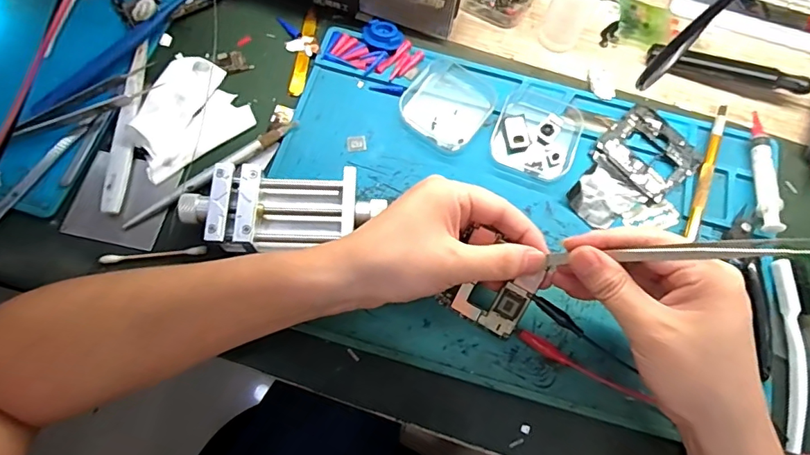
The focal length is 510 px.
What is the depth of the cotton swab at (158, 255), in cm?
35.4
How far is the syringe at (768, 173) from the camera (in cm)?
39.0
